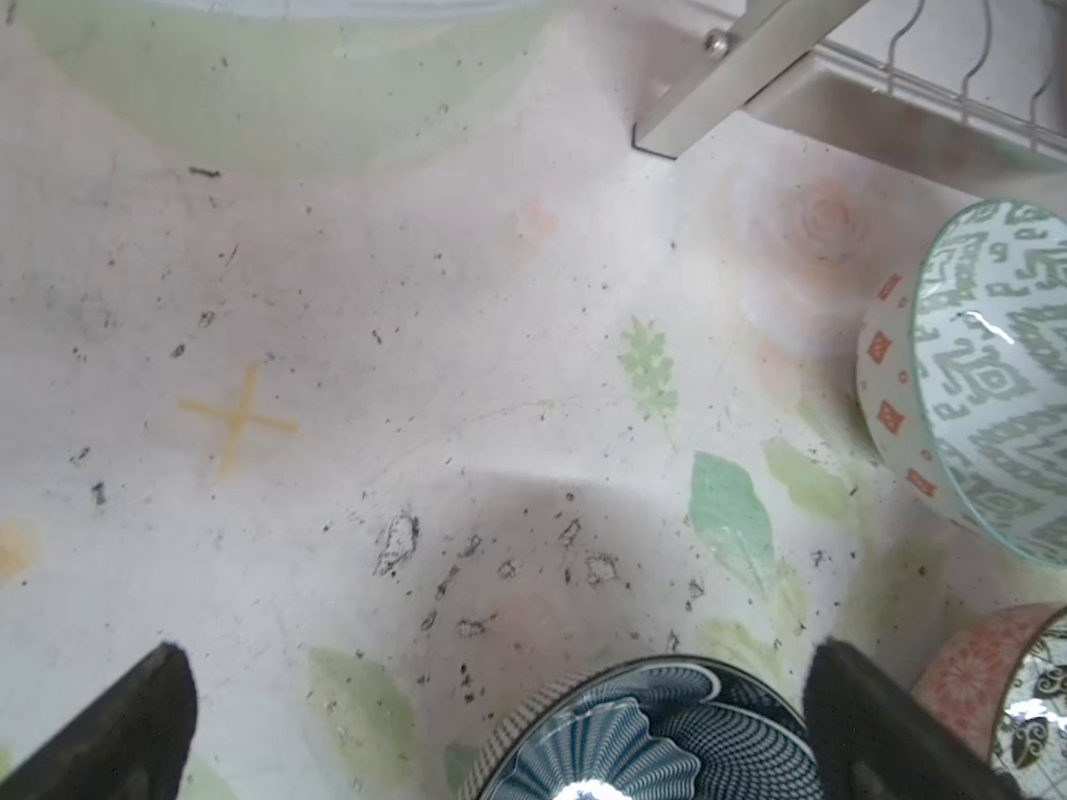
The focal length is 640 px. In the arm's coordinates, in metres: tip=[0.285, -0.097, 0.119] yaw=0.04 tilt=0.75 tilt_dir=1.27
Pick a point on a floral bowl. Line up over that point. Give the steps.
Floral bowl: at (644, 794)
Spot straight below the gripper: (392, 585)
Offset right in the picture: about 0.075 m
Offset up in the picture: about -0.057 m
Picture right, in the arm's axes = (cos(yaw), sin(yaw)) = (cos(0.04), sin(0.04)) = (0.999, 0.040)
Picture up, in the arm's axes = (-sin(yaw), cos(yaw)) = (-0.040, 0.999)
Move = offset right * picture right + offset up * picture up = 0.075 * (0.999, 0.040) + (-0.057) * (-0.040, 0.999) = (0.077, -0.054) m
Goal = tip + move = (0.285, -0.097) + (0.077, -0.054) = (0.362, -0.151) m
Length of the move = sqrt(0.077^2 + (-0.054)^2) = 0.094 m
Lined up already (within 0.02 m)? 0.094 >= 0.02, so no
